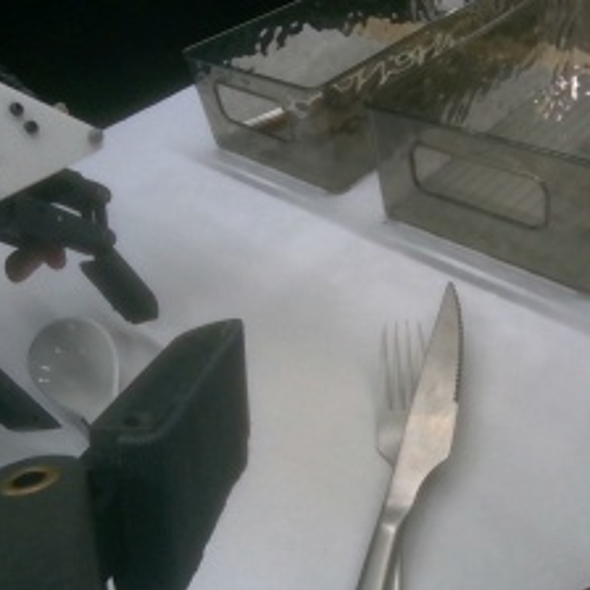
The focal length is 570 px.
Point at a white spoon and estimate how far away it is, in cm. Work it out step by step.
Position in the image: (72, 351)
Endpoints: (48, 395), (107, 336)
Size in the image = √((107 − 48)² + (395 − 336)²) = 83 px
Physical size ≈ 4.1 cm
Depth = focal length × physical size ÷ size in the image = 570 × 4.1 ÷ 83 = 28.2 cm
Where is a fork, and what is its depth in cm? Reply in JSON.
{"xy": [401, 341], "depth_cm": 29.2}
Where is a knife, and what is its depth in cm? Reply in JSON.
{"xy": [428, 430], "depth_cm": 23.2}
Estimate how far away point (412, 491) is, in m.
0.217
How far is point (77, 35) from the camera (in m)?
0.826
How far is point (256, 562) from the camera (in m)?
0.220
